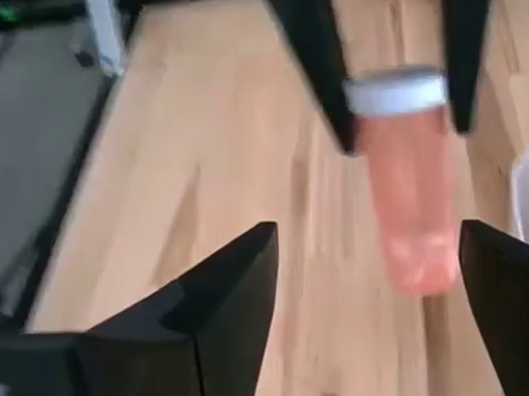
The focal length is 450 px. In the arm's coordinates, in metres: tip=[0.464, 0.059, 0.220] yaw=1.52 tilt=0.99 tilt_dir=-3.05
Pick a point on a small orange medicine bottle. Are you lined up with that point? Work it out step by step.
Small orange medicine bottle: pixel (411, 182)
Going straight down, the gripper lands at: (388, 276)
Offset right in the picture ≈ 0.009 m
Offset up in the picture ≈ 0.015 m
Picture right, in the arm's axes = (cos(yaw), sin(yaw)) = (cos(1.52), sin(1.52)) = (0.051, 0.999)
Picture up, in the arm's axes = (-sin(yaw), cos(yaw)) = (-0.999, 0.051)
Move = offset right * picture right + offset up * picture up = 0.009 * (0.051, 0.999) + 0.015 * (-0.999, 0.051) = (-0.015, 0.010) m
Target = tip + move = (0.464, 0.059) + (-0.015, 0.010) = (0.449, 0.069) m
Length of the move = sqrt((-0.015)^2 + 0.010^2) = 0.018 m
Lined up (within 0.02 m)? 0.018 < 0.02, so yes
